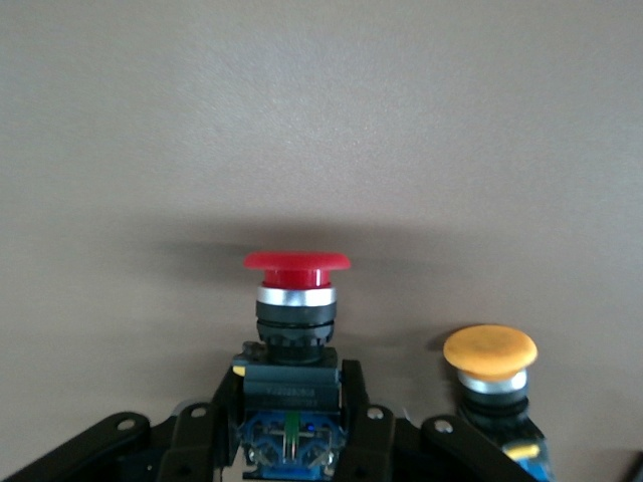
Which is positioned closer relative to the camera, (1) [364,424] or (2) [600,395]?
(1) [364,424]

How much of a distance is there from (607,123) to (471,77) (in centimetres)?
6.7

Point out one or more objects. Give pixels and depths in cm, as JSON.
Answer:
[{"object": "orange button", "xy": [489, 363], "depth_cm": 16.4}]

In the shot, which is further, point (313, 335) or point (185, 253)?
point (185, 253)

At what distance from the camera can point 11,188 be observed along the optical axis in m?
0.173

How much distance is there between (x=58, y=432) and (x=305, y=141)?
19.0cm

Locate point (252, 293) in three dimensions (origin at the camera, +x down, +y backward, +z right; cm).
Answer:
(2.4, -18.5, -3.4)

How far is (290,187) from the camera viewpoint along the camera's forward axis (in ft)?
0.580

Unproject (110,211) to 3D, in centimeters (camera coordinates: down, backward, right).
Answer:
(-1.4, -17.6, -9.8)

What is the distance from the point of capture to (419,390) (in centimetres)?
19.5

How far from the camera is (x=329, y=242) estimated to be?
182mm

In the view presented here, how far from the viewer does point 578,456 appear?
205 mm

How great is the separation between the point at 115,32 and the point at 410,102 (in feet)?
0.428

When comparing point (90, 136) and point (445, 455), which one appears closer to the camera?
point (445, 455)

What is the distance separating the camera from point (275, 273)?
146 mm

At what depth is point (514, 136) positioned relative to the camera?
0.576ft

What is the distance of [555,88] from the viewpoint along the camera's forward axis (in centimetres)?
17.2

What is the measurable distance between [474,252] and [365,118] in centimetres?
8.1
